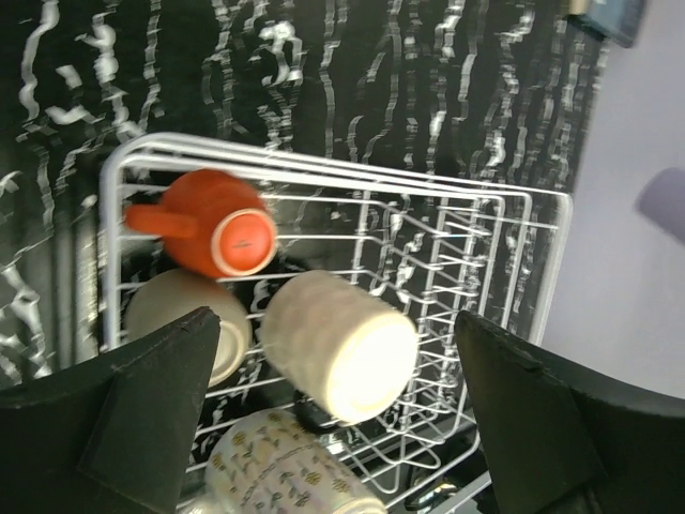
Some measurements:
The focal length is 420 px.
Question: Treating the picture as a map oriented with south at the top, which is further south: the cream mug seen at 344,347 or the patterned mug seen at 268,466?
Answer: the cream mug

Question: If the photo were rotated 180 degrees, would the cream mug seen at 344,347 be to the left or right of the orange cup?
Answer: left

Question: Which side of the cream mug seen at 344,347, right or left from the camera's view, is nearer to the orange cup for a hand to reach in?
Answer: left

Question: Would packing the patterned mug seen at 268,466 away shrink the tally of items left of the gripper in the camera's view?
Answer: yes

